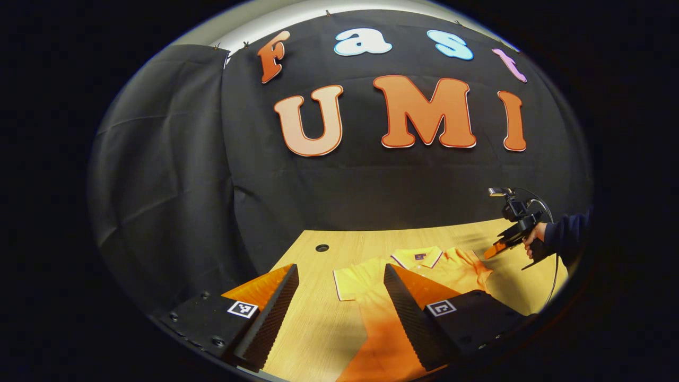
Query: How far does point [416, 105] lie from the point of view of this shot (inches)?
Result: Point [416, 105] sits about 10.4 in away.
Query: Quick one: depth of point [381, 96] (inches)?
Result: That's 11.1 in.
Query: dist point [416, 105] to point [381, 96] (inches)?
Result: Somewhere around 2.9 in.
